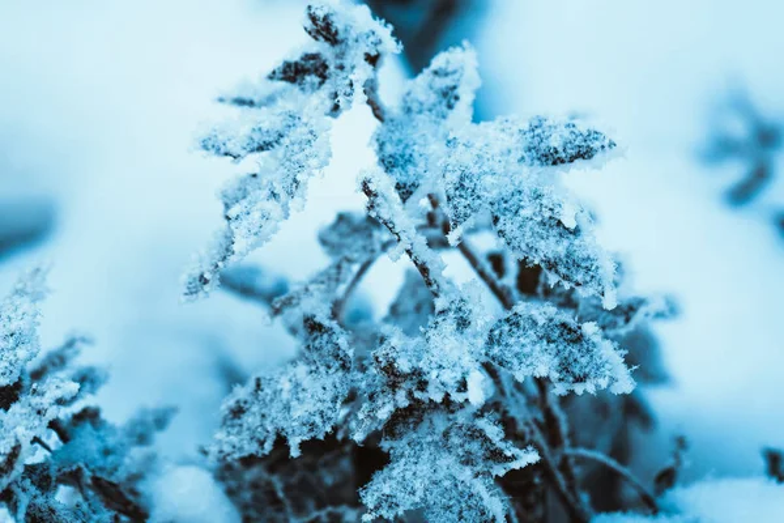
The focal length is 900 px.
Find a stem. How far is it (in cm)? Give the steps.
Location: (399, 238)
Edges: (362, 182), (439, 296)
Apparent size = √((439 - 362)² + (296 - 182)²) = 138 px
Real size ≈ 2.5 cm
Depth = focal length · real size / apparent size = 900 · 2.5 / 138 = 16.3 cm
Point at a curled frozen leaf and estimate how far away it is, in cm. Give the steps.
Location: (427, 119)
Edges: (395, 187), (468, 47)
Apparent size = √((468 - 395)² + (187 - 47)²) = 158 px
Real size ≈ 3.3 cm
Depth = focal length · real size / apparent size = 900 · 3.3 / 158 = 18.8 cm
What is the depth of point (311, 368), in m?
0.180
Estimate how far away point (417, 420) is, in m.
0.166
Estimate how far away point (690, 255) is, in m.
0.250
